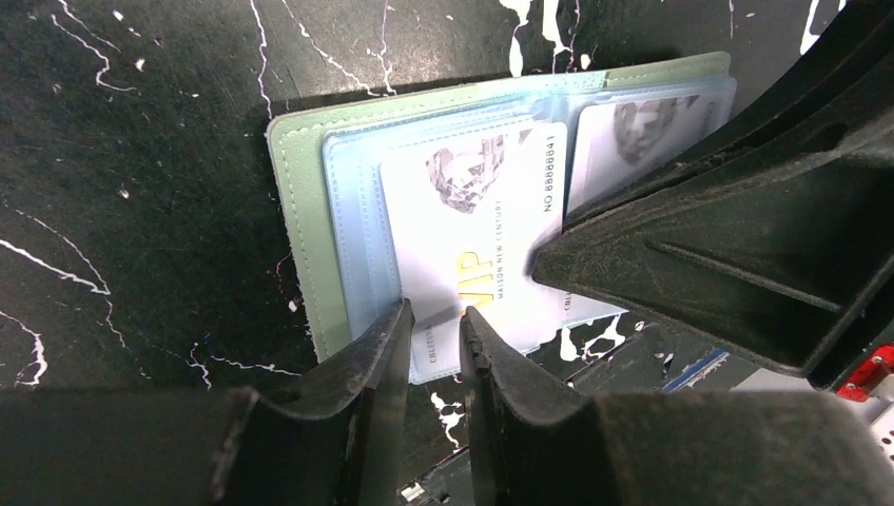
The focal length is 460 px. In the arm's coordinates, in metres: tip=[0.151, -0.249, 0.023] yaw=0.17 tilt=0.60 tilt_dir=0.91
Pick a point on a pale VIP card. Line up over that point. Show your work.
Pale VIP card: pixel (473, 185)
Where the gripper would land: (428, 307)
Offset right in the image ≈ 0.013 m
Offset up in the image ≈ 0.041 m
Image right, in the arm's axes = (cos(yaw), sin(yaw)) = (cos(0.17), sin(0.17)) = (0.986, 0.169)
Image up, in the arm's axes = (-sin(yaw), cos(yaw)) = (-0.169, 0.986)
Move = offset right · image right + offset up · image up = 0.013 · (0.986, 0.169) + 0.041 · (-0.169, 0.986) = (0.006, 0.043) m
Goal = tip + move = (0.151, -0.249) + (0.006, 0.043) = (0.157, -0.206) m
Length of the move = √(0.006² + 0.043²) = 0.043 m
Already lined up (within 0.02 m)? 0.043 ≥ 0.02, so no
